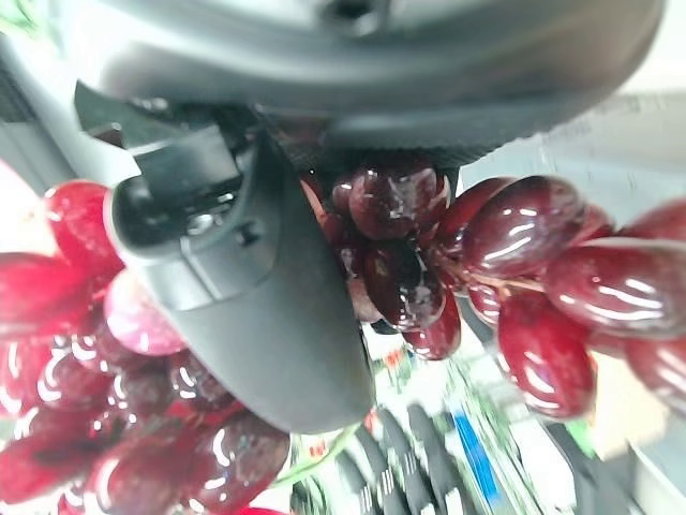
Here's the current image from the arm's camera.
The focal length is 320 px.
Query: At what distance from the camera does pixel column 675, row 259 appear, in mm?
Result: 61 mm
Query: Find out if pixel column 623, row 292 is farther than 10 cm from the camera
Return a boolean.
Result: False
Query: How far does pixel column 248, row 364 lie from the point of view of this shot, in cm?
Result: 6.4 cm
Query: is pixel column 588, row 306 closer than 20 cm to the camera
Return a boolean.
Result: True
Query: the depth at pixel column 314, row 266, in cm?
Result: 6.3 cm
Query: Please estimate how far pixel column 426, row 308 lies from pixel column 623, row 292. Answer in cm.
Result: 4.3 cm
